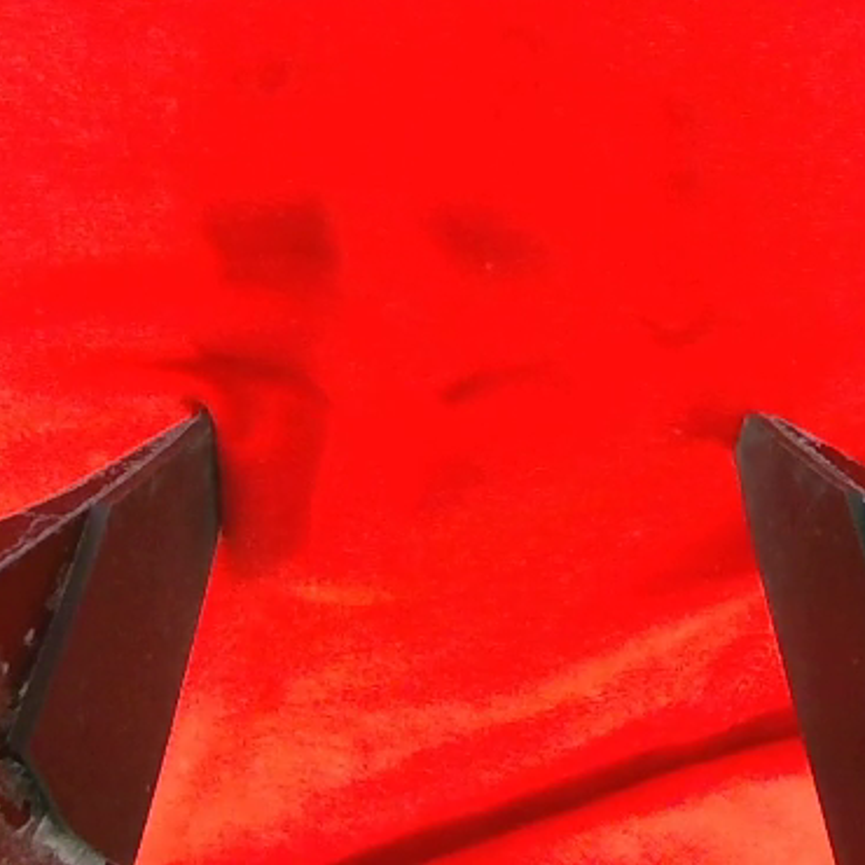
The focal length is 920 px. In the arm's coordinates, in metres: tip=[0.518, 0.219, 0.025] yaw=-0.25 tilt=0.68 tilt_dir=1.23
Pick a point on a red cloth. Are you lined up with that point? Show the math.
Red cloth: at (485, 118)
Spot straight below the gripper: (480, 432)
Error right in the image: about 0.000 m
Error up in the image: about 0.051 m
Image right, in the arm's axes = (cos(yaw), sin(yaw)) = (cos(-0.25), sin(-0.25)) = (0.969, -0.247)
Image up, in the arm's axes = (-sin(yaw), cos(yaw)) = (0.247, 0.969)
Move = error right * image right + error up * image up = 0.000 * (0.969, -0.247) + 0.051 * (0.247, 0.969) = (0.013, 0.049) m
Goal = tip + move = (0.518, 0.219) + (0.013, 0.049) = (0.531, 0.268) m
Distance to move = sqrt(0.013^2 + 0.049^2) = 0.051 m
Lined up (within 0.02 m)? 0.051 >= 0.02, so no
